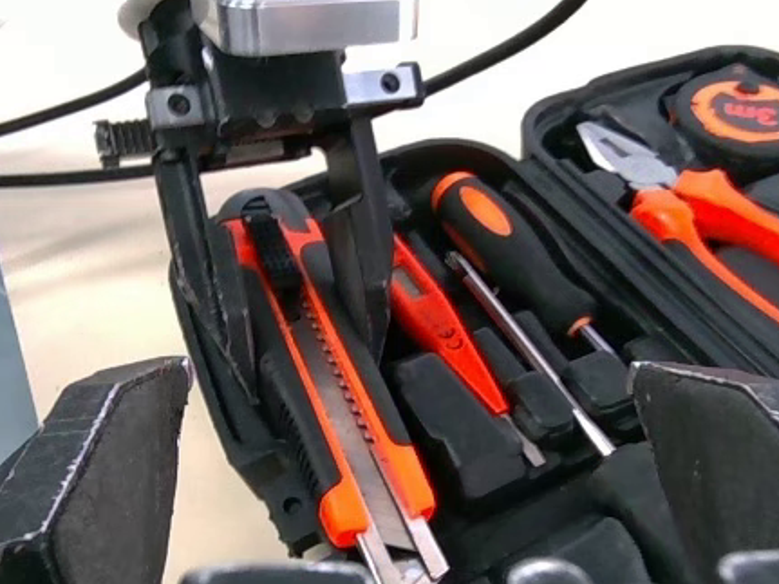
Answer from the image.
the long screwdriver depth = 25.5 cm
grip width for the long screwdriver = 2.1 cm
